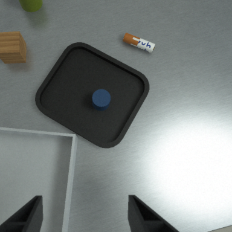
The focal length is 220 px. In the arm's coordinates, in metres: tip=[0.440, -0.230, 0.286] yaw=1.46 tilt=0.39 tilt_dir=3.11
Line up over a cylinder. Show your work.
Cylinder: at (101, 100)
Spot straight below the gripper: (90, 180)
Offset right in the image ≈ 0.016 m
Offset up in the image ≈ 0.111 m
Image right, in the arm's axes = (cos(yaw), sin(yaw)) = (cos(1.46), sin(1.46)) = (0.111, 0.994)
Image up, in the arm's axes = (-sin(yaw), cos(yaw)) = (-0.994, 0.111)
Move = offset right × image right + offset up × image up = 0.016 × (0.111, 0.994) + 0.111 × (-0.994, 0.111) = (-0.109, 0.028) m
Target = tip + move = (0.440, -0.230) + (-0.109, 0.028) = (0.331, -0.202) m
Distance to move = √((-0.109)² + 0.028²) = 0.113 m
Already lined up (within 0.02 m)? 0.113 ≥ 0.02, so no
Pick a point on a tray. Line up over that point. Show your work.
Tray: at (2, 176)
Spot straight below the gripper: (90, 180)
Offset right in the image ≈ -0.126 m
Offset up in the image ≈ 0.006 m
Image right, in the arm's axes = (cos(yaw), sin(yaw)) = (cos(1.46), sin(1.46)) = (0.111, 0.994)
Image up, in the arm's axes = (-sin(yaw), cos(yaw)) = (-0.994, 0.111)
Move = offset right × image right + offset up × image up = -0.126 × (0.111, 0.994) + 0.006 × (-0.994, 0.111) = (-0.020, -0.125) m
Target = tip + move = (0.440, -0.230) + (-0.020, -0.125) = (0.420, -0.355) m
Distance to move = √((-0.020)² + (-0.125)²) = 0.127 m
Already lined up (within 0.02 m)? 0.127 ≥ 0.02, so no
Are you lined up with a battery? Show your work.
Battery: at (138, 42)
Spot straight below the gripper: (90, 180)
Offset right in the image ≈ 0.076 m
Offset up in the image ≈ 0.209 m
Image right, in the arm's axes = (cos(yaw), sin(yaw)) = (cos(1.46), sin(1.46)) = (0.111, 0.994)
Image up, in the arm's axes = (-sin(yaw), cos(yaw)) = (-0.994, 0.111)
Move = offset right × image right + offset up × image up = 0.076 × (0.111, 0.994) + 0.209 × (-0.994, 0.111) = (-0.199, 0.099) m
Target = tip + move = (0.440, -0.230) + (-0.199, 0.099) = (0.241, -0.131) m
Distance to move = √((-0.199)² + 0.099²) = 0.222 m
Lined up (within 0.02 m)? 0.222 ≥ 0.02, so no
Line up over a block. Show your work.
Block: at (11, 47)
Spot straight below the gripper: (90, 180)
Offset right in the image ≈ -0.116 m
Offset up in the image ≈ 0.191 m
Image right, in the arm's axes = (cos(yaw), sin(yaw)) = (cos(1.46), sin(1.46)) = (0.111, 0.994)
Image up, in the arm's axes = (-sin(yaw), cos(yaw)) = (-0.994, 0.111)
Move = offset right × image right + offset up × image up = -0.116 × (0.111, 0.994) + 0.191 × (-0.994, 0.111) = (-0.203, -0.094) m
Target = tip + move = (0.440, -0.230) + (-0.203, -0.094) = (0.237, -0.324) m
Distance to move = √((-0.203)² + (-0.094)²) = 0.224 m
Already lined up (within 0.02 m)? 0.224 ≥ 0.02, so no
